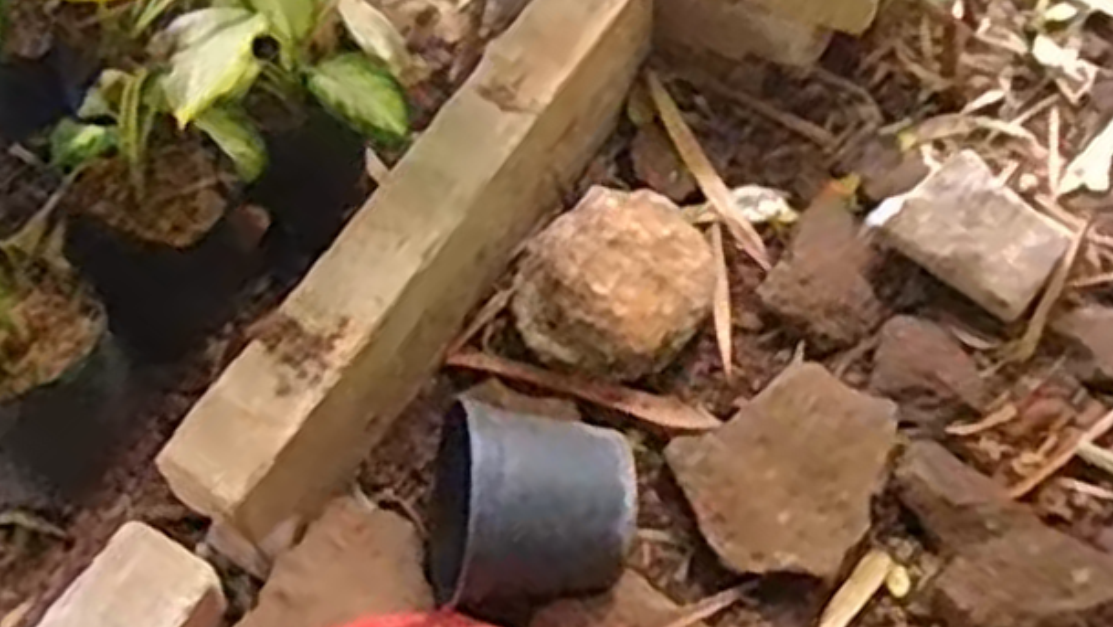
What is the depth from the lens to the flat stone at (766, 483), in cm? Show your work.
Edges: (664, 456), (891, 456)
Physical size parallel to the image plane ≈ 17.4 cm
Size in the image = 891 - 664 = 227 px
Focal length ≈ 1310 px
Depth = focal length × physical size / size in the image = 1310 × 17.4 / 227 = 100.4 cm
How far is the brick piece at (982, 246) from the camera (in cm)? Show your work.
Edges: (884, 199), (1031, 305)
Physical size parallel to the image plane ≈ 15.3 cm
Size in the image = √((1031 - 884)² + (305 - 199)²) = 181 px
Depth = focal length × physical size / size in the image = 1310 × 15.3 / 181 = 110.7 cm
